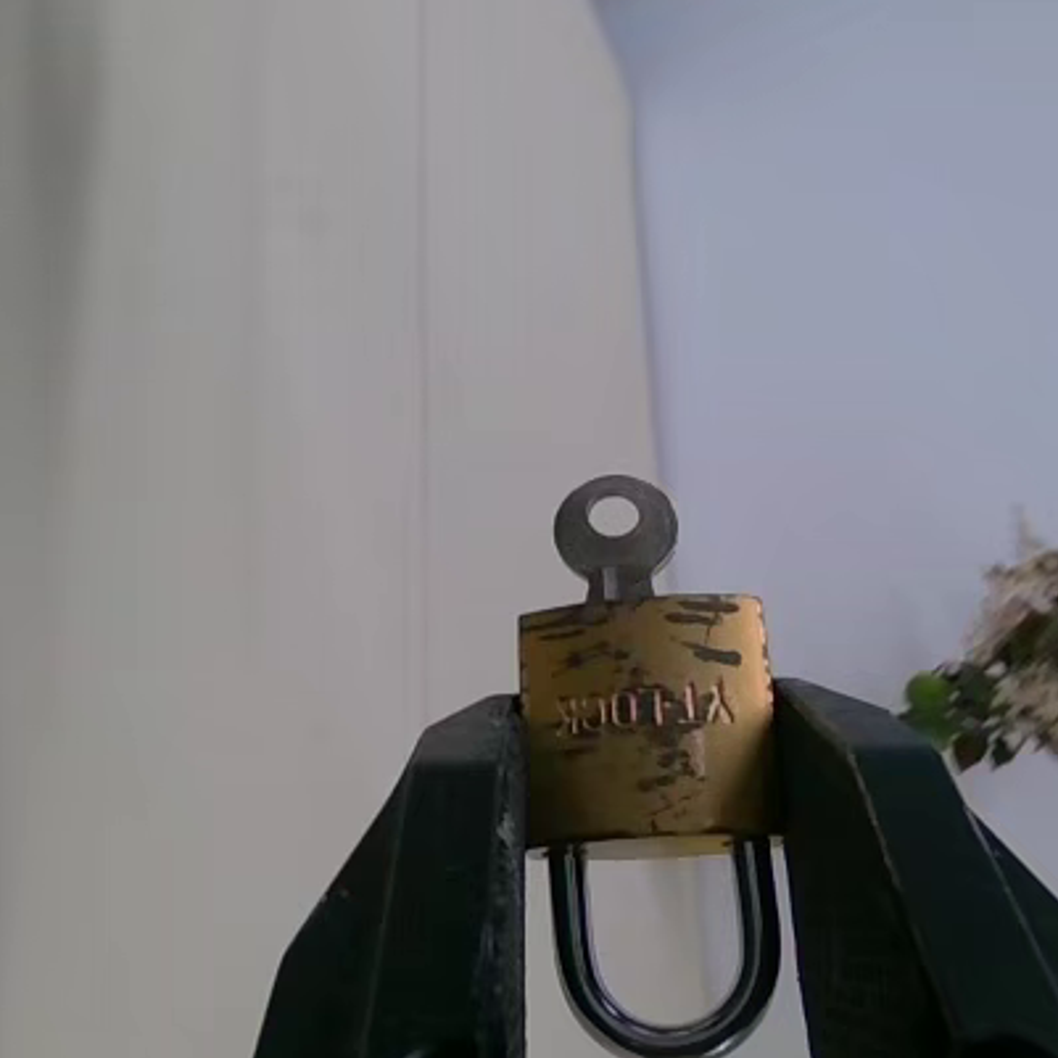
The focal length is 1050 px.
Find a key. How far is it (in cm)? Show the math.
Location: (613, 539)
Edges: (555, 538), (676, 538)
Size in pixels = 676 − 555 = 121 px
Physical size ≈ 1.3 cm
Distance from the camera = focal length × physical size / size in pixels = 1050 × 1.3 / 121 = 11.3 cm
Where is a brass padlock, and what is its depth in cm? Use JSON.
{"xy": [645, 721], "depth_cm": 9.4}
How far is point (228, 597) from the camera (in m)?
0.245
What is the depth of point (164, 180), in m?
0.241
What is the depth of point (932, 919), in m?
0.065
